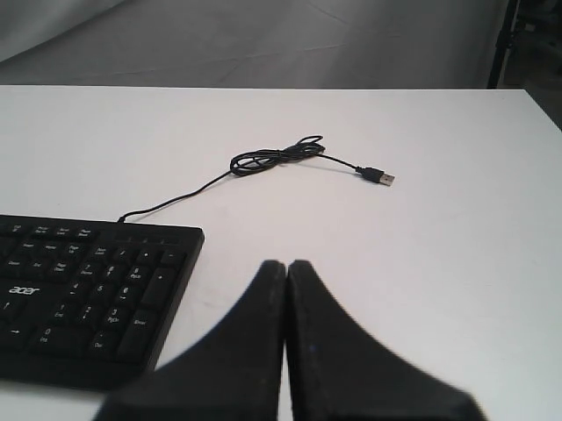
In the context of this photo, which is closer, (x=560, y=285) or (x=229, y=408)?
(x=229, y=408)

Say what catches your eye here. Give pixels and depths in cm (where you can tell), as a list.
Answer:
- cable [281, 158]
- keyboard [89, 294]: 31.8 cm

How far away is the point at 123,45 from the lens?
3.623ft

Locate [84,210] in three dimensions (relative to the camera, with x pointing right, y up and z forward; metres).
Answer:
(-0.194, -0.018, 0.433)

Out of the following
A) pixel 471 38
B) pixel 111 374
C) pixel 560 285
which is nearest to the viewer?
pixel 111 374

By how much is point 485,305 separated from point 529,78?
2.78 metres

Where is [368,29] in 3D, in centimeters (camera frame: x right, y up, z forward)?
(20.7, 38.5, 102.3)

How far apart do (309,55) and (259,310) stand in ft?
3.46

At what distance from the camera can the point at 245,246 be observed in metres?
0.39

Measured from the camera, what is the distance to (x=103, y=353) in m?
0.28

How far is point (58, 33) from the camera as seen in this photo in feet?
3.61

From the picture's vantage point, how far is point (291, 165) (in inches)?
19.33

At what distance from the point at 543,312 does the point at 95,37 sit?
1126mm

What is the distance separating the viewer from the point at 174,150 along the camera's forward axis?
1.724 ft

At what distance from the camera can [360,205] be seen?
0.43 meters

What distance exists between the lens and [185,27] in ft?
3.49

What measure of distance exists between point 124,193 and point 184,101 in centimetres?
23.6

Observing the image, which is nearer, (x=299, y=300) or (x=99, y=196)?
(x=299, y=300)
